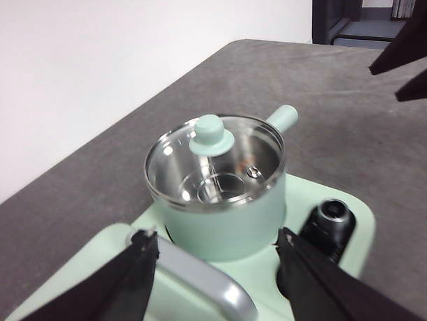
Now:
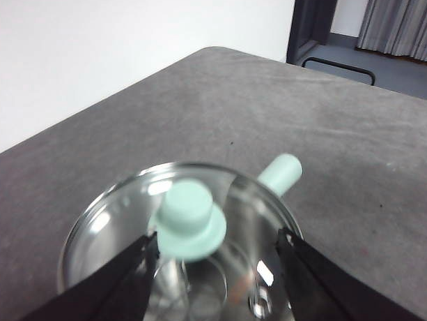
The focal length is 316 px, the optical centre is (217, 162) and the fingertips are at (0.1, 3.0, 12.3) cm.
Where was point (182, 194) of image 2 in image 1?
[205, 121]
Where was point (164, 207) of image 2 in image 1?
[196, 129]
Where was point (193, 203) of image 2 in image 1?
[211, 124]
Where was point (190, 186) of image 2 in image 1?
[209, 116]
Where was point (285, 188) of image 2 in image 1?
[286, 127]
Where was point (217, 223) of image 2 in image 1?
[228, 137]
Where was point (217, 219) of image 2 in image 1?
[228, 135]
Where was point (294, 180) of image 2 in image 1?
[293, 122]
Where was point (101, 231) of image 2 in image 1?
[169, 156]
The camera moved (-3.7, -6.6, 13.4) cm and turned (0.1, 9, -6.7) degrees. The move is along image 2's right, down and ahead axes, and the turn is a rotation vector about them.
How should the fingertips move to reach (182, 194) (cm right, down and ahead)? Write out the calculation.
Same point in image 1: (205, 121)
Lens distortion: small
Without the rotation = (205, 121) rotated by (-0.1, -9, 6.7) degrees = (160, 117)
Shift in y = 117 - 194 = -77 px
Pixels from centre = 117 - 162 = -45 px
Depth = (focal length * move down - pixels from centre * move ahead) / shift = (316 * (-6.6) - (-45) * 13.4) / (-77) = (-2085.6 - (-603)) / (-77) = -1482.6 / (-77) = 19.3 cm
Right of the camera = (x - centre x) * depth / focal length = (182 - 217) * 19.3 / 316 = -2.1 cm
Down from the camera = (y - centre y) * depth / focal length = (194 - 162) * 19.3 / 316 = 2.0 cm
From the fingertips = (right, down, depth) - fingertips = (-2.1, 2.0, 19.3) - (0.1, 3.0, 12.3) = (-2.2, -1.0, 7.0) cm
Is that point where the fingertips would close? no
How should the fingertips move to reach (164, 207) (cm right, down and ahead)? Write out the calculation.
Same point in image 1: (196, 129)
Lens distortion: small
Without the rotation = (196, 129) rotated by (-0.1, -9, 6.7) degrees = (149, 124)
Shift in y = 124 - 207 = -83 px
Pixels from centre = 124 - 162 = -38 px
Depth = (focal length * move down - pixels from centre * move ahead) / shift = (316 * (-6.6) - (-38) * 13.4) / (-83) = (-2085.6 - (-509.2)) / (-83) = -1576.4 / (-83) = 19.0 cm
Right of the camera = (x - centre x) * depth / focal length = (164 - 217) * 19.0 / 316 = -3.2 cm
Down from the camera = (y - centre y) * depth / focal length = (207 - 162) * 19.0 / 316 = 2.7 cm
From the fingertips = (right, down, depth) - fingertips = (-3.2, 2.7, 19.0) - (0.1, 3.0, 12.3) = (-3.3, -0.3, 6.7) cm
Is that point where the fingertips would close? no
